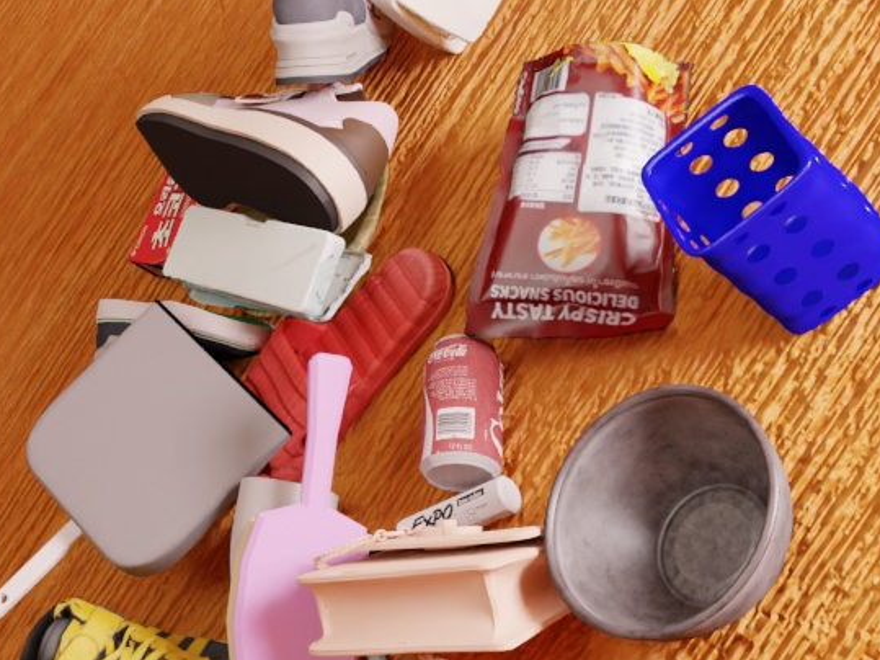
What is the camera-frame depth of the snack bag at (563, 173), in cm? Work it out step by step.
Opposite edges: (577, 44), (577, 337)
True span parallel to the image plane ≈ 19.5 cm
Apparent span = 337 - 44 = 293 px
Focal length ≈ 1500 px
Distance from the camera = focal length × true span / apparent span = 1500 × 19.5 / 293 = 99.8 cm
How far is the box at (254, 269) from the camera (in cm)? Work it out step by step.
Opposite edges: (170, 246), (357, 284)
True span parallel to the image plane ≈ 15.0 cm
Apparent span = √((357 - 170)² + (284 - 246)²) = 191 px
Distance from the camera = focal length × true span / apparent span = 1500 × 15.0 / 191 = 117.8 cm
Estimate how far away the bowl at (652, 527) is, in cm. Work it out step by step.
Opposite edges: (669, 385), (667, 640)
True span parallel to the image plane ≈ 14.1 cm
Apparent span = √((669 - 667)² + (640 - 385)²) = 255 px
Distance from the camera = focal length × true span / apparent span = 1500 × 14.1 / 255 = 82.9 cm
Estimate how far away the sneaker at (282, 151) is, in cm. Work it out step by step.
Opposite edges: (138, 114), (386, 166)
True span parallel to the image plane ≈ 20.9 cm
Apparent span = √((386 - 138)² + (166 - 114)²) = 253 px
Distance from the camera = focal length × true span / apparent span = 1500 × 20.9 / 253 = 123.9 cm
